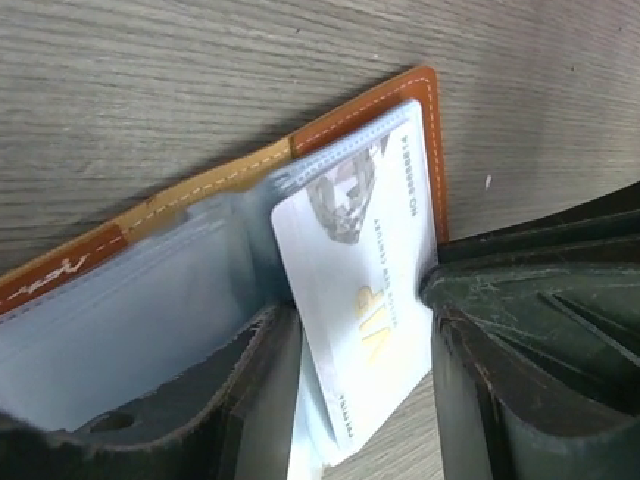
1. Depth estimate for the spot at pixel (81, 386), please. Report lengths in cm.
11.6 centimetres
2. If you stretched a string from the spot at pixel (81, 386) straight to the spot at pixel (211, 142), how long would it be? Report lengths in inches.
2.2 inches
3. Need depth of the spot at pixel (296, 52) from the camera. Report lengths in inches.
5.5 inches
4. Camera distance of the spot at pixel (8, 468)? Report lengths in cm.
3.7 centimetres
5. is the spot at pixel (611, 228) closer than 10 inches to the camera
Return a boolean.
true
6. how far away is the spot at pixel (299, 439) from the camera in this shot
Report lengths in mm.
159 millimetres
